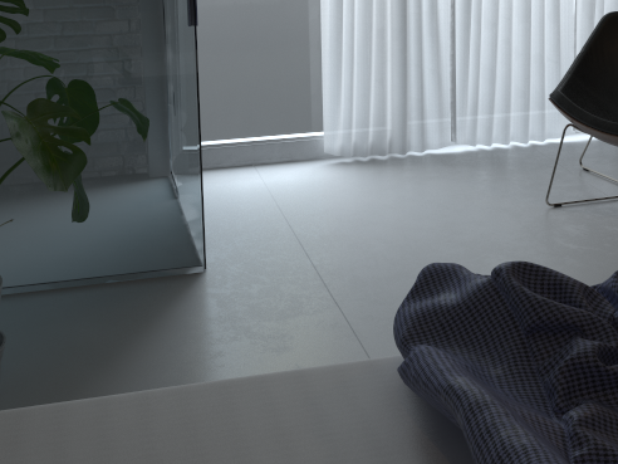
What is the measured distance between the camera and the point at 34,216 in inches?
144

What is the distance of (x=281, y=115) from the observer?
503cm

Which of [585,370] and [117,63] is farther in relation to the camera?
[117,63]

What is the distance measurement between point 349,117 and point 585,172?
106 cm

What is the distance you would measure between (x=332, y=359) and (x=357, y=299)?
1.34ft

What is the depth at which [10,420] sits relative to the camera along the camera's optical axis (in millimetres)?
2034

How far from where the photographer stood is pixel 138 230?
12.3ft

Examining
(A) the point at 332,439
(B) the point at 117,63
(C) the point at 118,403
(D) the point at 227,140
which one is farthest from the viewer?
(D) the point at 227,140

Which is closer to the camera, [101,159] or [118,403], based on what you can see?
[118,403]

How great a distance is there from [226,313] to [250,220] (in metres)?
0.85

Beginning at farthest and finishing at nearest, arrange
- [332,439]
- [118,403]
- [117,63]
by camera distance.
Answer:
1. [117,63]
2. [118,403]
3. [332,439]

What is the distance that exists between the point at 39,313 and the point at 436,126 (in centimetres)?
217

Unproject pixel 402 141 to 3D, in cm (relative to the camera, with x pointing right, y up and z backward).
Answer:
(42, 41, -503)

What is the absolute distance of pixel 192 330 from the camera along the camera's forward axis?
3.41 m

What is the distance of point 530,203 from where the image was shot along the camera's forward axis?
4392 millimetres

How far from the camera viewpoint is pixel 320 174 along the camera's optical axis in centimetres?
485

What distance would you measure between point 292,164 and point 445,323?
3.05m

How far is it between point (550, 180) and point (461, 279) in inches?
91.0

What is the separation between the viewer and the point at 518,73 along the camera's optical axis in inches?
200

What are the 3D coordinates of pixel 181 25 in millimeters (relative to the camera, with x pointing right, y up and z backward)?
(-413, 659, -3553)

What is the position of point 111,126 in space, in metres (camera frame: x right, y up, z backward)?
(-0.64, 0.34, -3.61)

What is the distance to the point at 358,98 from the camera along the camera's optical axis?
16.3 feet
